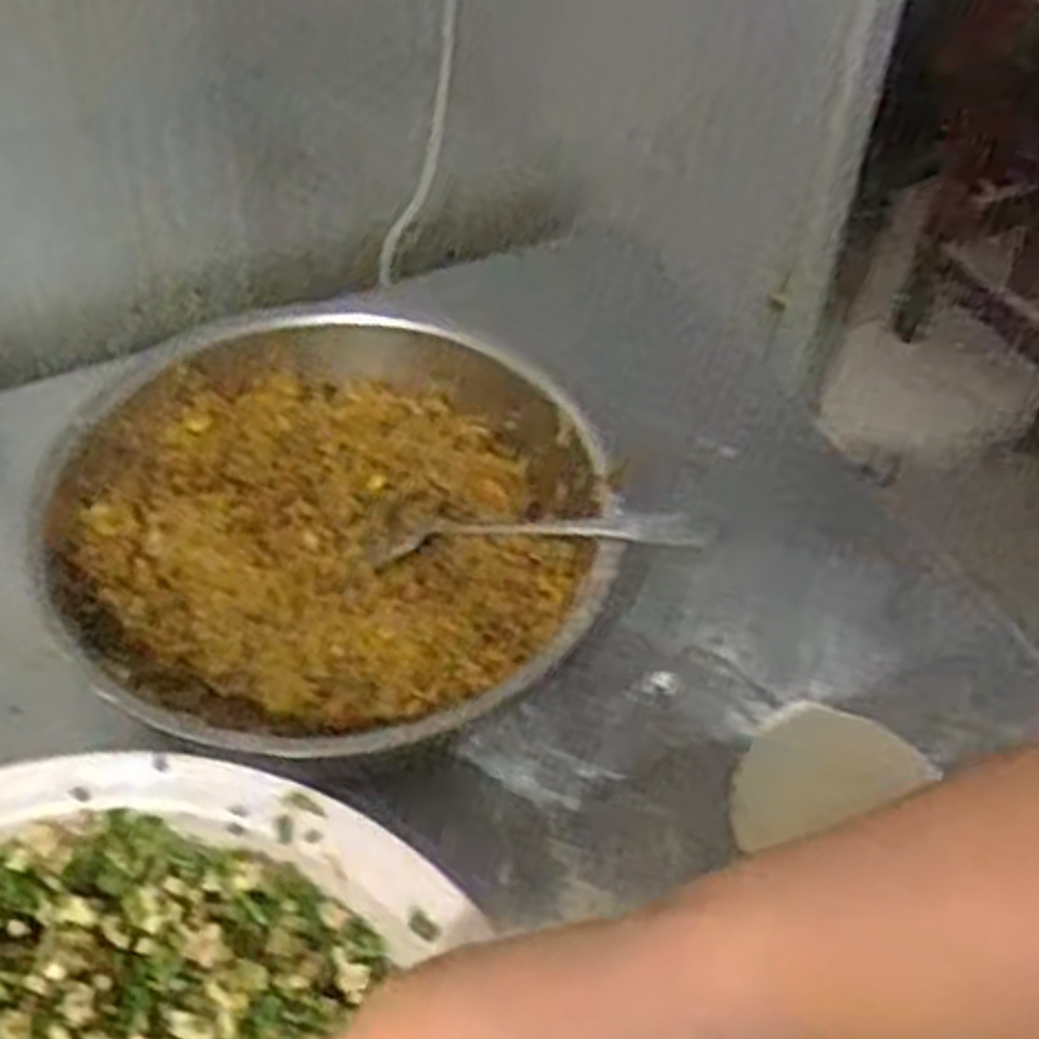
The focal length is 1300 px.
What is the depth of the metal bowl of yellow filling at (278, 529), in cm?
70.2
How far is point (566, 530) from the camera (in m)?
0.660
